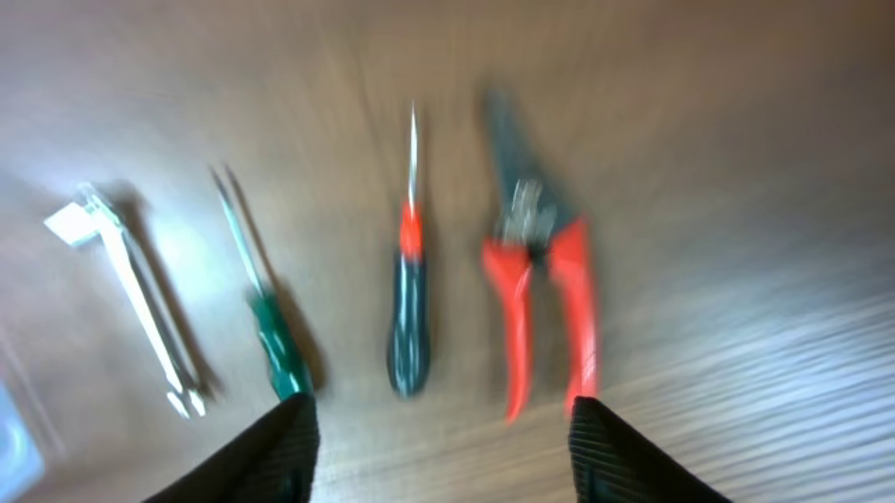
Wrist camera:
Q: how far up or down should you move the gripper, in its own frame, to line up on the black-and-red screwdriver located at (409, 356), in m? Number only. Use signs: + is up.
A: -0.072
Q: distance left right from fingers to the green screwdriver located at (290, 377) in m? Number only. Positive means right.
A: -0.081
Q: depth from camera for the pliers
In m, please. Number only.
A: 0.221
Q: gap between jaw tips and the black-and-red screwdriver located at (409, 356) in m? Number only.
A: 0.135
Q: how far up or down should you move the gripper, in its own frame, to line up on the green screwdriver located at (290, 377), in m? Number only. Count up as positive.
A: -0.089
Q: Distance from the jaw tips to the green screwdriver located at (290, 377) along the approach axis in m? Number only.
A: 0.116
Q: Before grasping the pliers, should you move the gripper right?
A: yes
